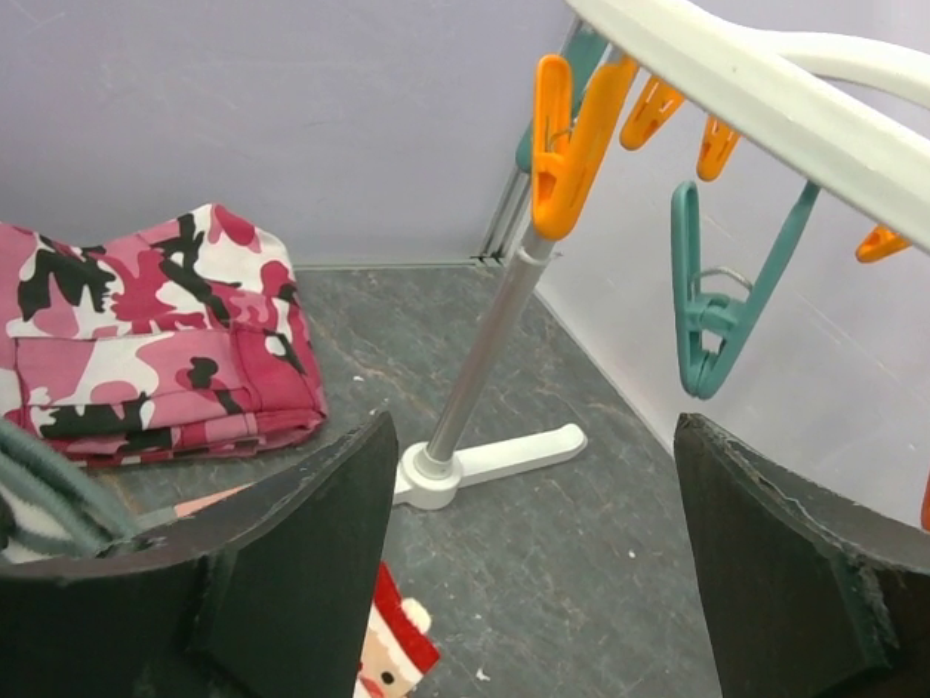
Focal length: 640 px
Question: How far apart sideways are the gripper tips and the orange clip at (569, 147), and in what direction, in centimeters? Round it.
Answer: right by 1

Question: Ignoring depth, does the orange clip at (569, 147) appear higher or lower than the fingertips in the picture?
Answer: Higher

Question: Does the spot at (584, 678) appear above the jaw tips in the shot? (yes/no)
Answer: No

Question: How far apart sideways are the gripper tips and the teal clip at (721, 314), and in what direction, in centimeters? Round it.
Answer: right by 5

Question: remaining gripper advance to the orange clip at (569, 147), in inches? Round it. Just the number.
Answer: 4

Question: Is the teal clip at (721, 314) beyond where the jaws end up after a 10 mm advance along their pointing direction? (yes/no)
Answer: Yes

